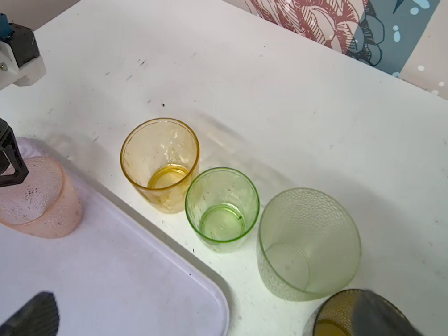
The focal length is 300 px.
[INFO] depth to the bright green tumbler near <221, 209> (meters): 0.379
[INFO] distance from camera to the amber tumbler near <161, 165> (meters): 0.398
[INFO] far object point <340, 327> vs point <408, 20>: point <408, 20>
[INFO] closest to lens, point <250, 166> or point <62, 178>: point <62, 178>
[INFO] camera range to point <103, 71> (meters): 0.486
